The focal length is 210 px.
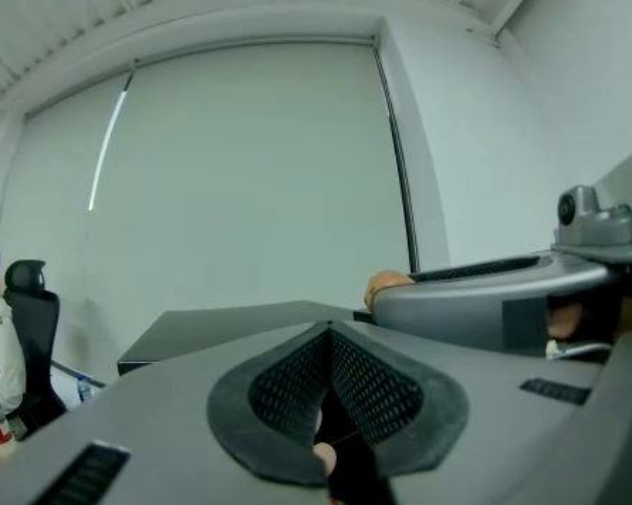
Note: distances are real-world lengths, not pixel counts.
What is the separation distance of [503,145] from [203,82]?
174.0 centimetres

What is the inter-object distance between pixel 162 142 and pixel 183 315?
1.047m

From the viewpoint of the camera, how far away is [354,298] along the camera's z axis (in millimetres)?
956

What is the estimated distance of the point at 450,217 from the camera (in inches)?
29.28

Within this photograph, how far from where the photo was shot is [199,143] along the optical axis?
951 millimetres

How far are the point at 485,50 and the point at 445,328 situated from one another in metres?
1.970

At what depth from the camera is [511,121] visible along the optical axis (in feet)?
2.643

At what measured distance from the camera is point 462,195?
0.754 m

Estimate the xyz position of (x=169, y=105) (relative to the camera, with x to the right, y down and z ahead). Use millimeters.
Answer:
(-889, -836, 952)

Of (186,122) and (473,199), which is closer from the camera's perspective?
(473,199)

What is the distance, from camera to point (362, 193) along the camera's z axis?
0.975m

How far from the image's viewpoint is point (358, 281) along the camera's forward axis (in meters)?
0.959

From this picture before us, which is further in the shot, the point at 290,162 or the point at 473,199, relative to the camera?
the point at 290,162

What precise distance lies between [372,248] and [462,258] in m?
0.384

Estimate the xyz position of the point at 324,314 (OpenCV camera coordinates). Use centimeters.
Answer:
(1.6, 11.8, 41.0)

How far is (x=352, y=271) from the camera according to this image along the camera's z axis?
0.960 metres

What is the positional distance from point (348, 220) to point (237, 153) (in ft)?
2.088

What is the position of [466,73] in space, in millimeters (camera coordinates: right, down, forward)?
(881, -1009, 811)

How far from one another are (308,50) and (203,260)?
4.570 ft

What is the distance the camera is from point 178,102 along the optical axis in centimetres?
95.5

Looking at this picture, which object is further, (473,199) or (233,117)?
(233,117)
